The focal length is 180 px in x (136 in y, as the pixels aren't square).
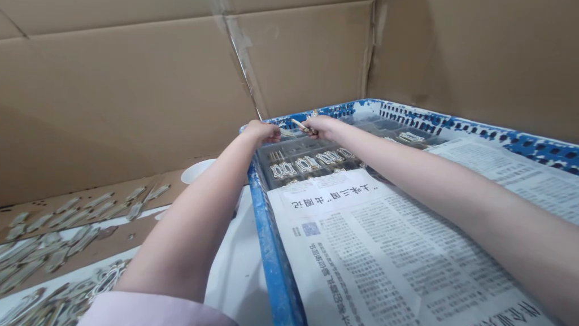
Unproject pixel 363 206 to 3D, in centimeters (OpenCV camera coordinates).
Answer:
(9.6, 7.3, 24.2)

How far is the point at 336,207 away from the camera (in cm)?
24.3

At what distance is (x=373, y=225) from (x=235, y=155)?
20.6cm

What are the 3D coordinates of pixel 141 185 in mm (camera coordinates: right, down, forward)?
(-424, 82, 523)

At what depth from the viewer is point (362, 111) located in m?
0.538

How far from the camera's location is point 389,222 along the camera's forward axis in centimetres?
22.0

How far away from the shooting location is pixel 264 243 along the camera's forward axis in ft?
0.596

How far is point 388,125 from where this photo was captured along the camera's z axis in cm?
48.2

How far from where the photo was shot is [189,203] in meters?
0.179

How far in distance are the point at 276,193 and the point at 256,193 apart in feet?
0.112

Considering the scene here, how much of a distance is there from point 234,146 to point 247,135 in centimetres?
3.7

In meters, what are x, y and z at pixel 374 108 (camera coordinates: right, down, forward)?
(0.257, -0.222, 0.518)

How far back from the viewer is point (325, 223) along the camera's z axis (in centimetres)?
22.7

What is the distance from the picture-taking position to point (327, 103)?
527mm

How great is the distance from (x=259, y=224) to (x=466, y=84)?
452 mm

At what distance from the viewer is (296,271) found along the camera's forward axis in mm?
173
